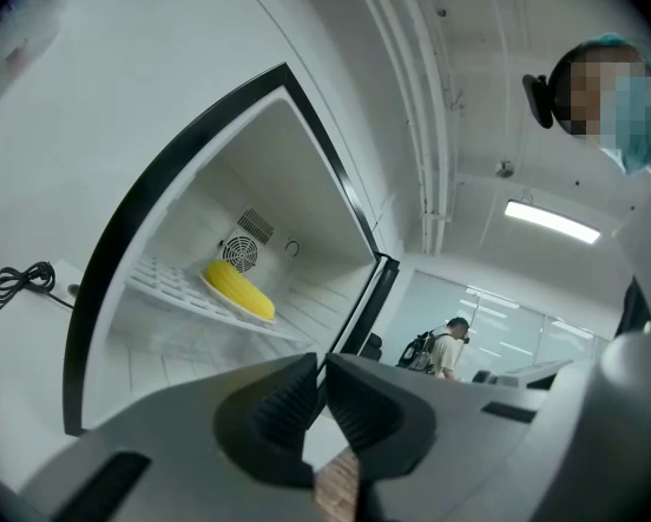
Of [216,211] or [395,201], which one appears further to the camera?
[395,201]

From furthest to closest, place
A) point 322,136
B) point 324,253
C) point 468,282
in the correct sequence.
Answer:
point 468,282 > point 324,253 > point 322,136

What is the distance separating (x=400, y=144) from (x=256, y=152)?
209.1cm

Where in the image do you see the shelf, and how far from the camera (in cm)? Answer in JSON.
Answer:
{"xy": [171, 284], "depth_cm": 17.6}

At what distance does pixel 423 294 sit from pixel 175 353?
3408mm

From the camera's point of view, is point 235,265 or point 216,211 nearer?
point 216,211

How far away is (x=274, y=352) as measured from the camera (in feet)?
1.31

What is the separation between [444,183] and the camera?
1661mm

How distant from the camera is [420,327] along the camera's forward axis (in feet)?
9.03

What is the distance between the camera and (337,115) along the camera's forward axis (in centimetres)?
102.1

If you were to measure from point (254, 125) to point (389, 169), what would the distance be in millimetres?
1921

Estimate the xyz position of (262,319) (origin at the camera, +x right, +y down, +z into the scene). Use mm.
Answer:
(-97, 89, 255)

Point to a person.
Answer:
(455, 344)

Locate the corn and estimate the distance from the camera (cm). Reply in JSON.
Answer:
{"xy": [239, 291], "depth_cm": 26.3}

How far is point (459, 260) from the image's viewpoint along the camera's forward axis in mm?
2888

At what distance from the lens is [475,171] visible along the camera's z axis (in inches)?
74.26

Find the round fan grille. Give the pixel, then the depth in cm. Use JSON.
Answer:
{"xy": [237, 249], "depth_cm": 35.1}

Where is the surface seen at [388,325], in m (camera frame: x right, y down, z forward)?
(1.121, 1.136, 2.938)

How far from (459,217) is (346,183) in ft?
11.54

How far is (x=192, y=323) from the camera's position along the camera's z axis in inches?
12.18

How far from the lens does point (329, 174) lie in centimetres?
22.5
